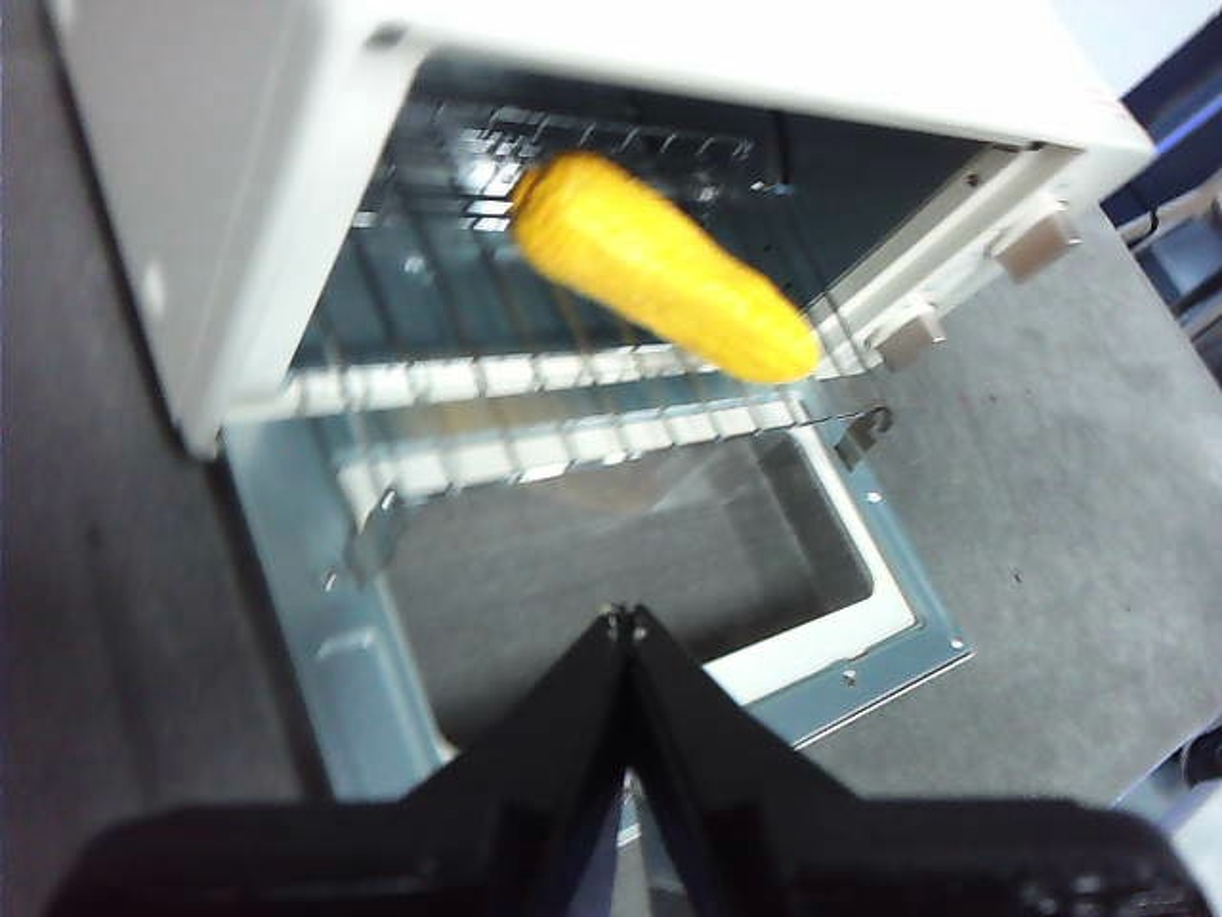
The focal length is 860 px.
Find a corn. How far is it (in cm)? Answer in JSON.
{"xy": [659, 270], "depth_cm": 29.8}
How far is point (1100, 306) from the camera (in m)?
0.841
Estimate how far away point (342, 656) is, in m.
0.255
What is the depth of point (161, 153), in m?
0.236
